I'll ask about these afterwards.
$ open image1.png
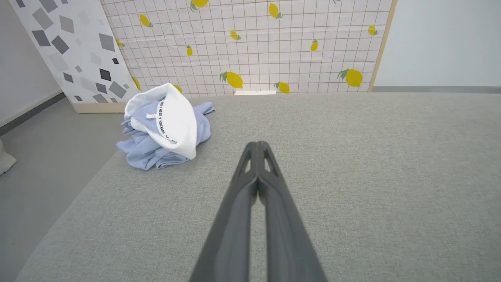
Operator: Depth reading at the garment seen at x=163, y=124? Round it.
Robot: ~27 centimeters
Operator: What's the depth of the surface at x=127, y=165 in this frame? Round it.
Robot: ~32 centimeters
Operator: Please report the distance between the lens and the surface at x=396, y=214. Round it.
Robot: ~21 centimeters
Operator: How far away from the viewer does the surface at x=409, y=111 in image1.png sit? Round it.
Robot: ~36 centimeters
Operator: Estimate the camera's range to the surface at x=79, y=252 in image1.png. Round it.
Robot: ~22 centimeters
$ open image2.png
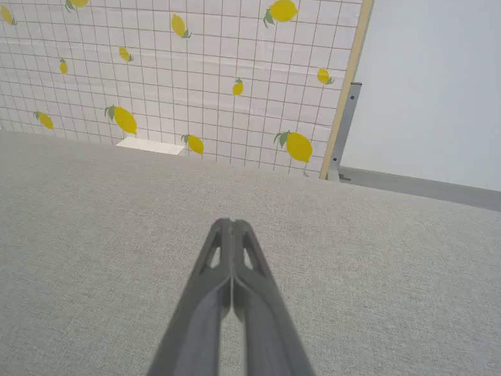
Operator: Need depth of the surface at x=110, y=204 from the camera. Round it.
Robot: ~36 centimeters
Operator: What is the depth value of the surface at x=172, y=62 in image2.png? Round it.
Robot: ~91 centimeters
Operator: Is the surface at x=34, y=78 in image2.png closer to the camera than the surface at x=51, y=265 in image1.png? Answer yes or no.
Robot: No
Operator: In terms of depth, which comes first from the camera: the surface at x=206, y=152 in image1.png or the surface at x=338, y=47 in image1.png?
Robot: The surface at x=206, y=152 in image1.png
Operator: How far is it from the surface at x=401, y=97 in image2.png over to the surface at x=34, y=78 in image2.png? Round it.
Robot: ~122 centimeters
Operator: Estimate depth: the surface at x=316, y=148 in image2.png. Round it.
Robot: ~97 centimeters
